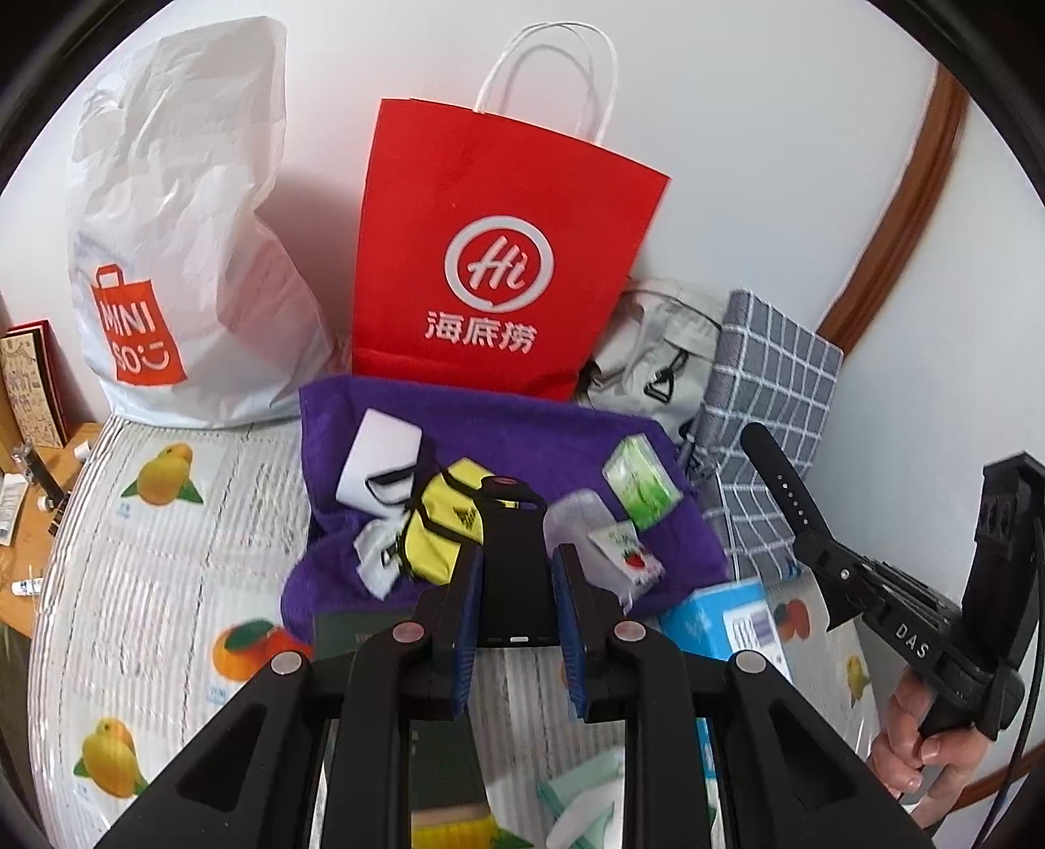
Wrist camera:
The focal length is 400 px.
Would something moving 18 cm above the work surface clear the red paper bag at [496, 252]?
nope
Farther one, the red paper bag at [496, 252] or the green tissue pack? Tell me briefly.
The green tissue pack is farther.
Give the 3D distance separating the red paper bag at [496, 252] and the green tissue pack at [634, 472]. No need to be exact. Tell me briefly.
Around 22 cm.
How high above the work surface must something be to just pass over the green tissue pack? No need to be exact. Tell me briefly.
It reaches 5 cm.
